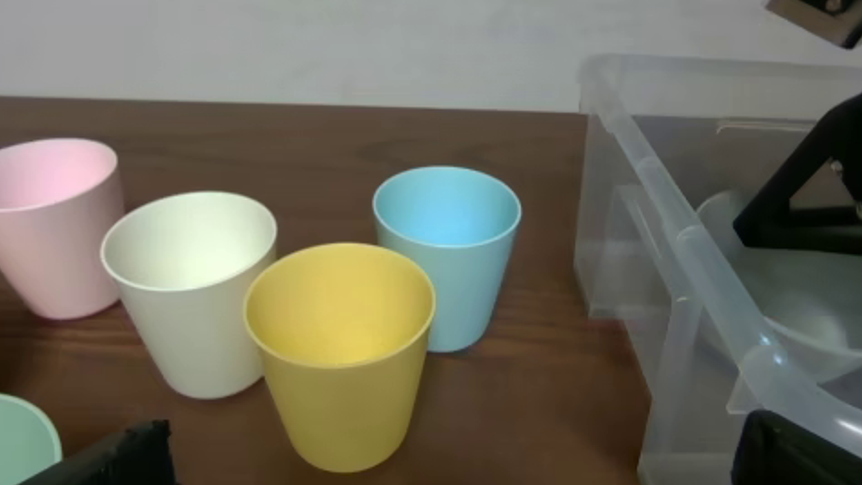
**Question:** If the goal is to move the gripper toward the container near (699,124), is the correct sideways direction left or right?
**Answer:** Right.

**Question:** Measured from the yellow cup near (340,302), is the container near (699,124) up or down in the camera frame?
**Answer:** Up.

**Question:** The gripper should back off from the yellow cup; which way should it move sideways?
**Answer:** Right.

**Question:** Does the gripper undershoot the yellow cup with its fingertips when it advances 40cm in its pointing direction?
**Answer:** No.

